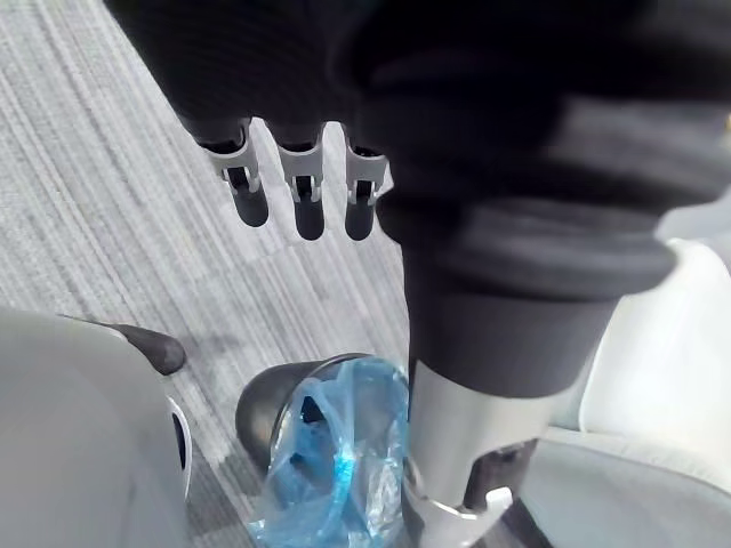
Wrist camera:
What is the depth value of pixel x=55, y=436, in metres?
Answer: About 0.171m.
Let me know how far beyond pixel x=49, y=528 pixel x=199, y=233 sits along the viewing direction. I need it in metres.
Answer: About 0.447m.
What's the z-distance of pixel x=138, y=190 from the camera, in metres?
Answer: About 0.552m.
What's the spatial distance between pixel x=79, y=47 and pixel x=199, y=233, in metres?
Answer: About 0.329m.
